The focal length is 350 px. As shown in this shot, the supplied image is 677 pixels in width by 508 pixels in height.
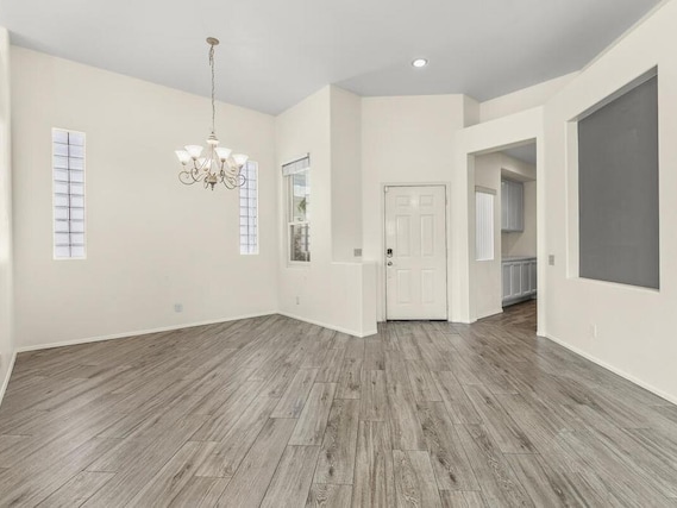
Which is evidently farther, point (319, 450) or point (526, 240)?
point (526, 240)

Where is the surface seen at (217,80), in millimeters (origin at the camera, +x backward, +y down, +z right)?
(-4857, -2336, -1618)

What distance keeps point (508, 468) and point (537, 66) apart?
4.65 meters

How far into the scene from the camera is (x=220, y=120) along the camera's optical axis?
18.3ft

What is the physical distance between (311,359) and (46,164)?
384 cm

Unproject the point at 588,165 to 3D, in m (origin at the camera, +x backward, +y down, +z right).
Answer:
(-3.70, -0.95, 2.70)

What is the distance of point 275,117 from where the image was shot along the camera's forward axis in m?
6.15

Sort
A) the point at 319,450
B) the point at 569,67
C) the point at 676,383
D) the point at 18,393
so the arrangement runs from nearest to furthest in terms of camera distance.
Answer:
1. the point at 319,450
2. the point at 676,383
3. the point at 18,393
4. the point at 569,67

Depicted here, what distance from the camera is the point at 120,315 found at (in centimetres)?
479

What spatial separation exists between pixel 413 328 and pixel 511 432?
2828 millimetres

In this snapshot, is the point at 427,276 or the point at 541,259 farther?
the point at 427,276

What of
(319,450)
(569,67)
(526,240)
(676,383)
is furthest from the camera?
(526,240)

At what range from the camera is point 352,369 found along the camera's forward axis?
3366 millimetres

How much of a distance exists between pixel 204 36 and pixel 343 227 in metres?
2.79

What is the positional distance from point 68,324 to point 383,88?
5.11 metres

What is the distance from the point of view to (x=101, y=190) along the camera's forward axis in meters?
4.65

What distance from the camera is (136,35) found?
3.87m

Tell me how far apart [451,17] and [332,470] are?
157 inches

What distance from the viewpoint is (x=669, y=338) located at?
99.5 inches

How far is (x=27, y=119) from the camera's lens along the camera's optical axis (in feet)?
13.8

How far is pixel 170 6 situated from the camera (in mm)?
3373

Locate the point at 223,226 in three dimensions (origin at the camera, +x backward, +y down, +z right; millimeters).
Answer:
(-5651, -428, -1791)

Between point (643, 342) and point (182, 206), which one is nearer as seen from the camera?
point (643, 342)
